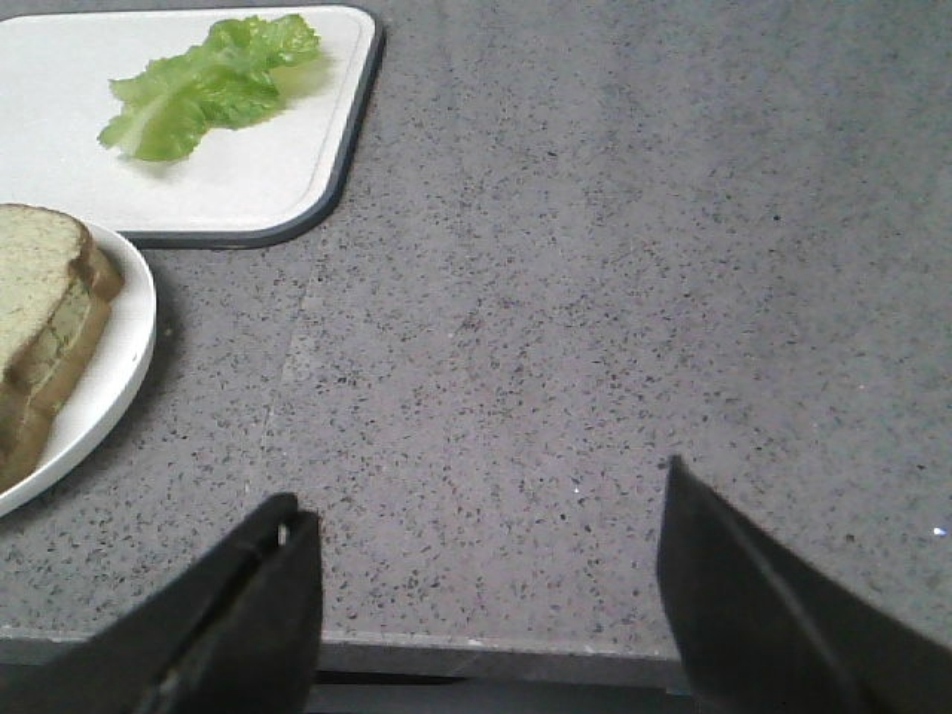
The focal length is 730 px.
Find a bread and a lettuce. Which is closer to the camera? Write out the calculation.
Bread: at (61, 283), depth ≈ 32.3 cm
Lettuce: at (216, 85), depth ≈ 45.2 cm
Depths: 32.3 < 45.2
Closer: bread
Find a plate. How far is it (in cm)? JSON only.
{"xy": [104, 393], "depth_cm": 32.5}
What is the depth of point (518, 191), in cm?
40.1
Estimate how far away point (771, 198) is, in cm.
38.2
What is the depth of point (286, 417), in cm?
31.8
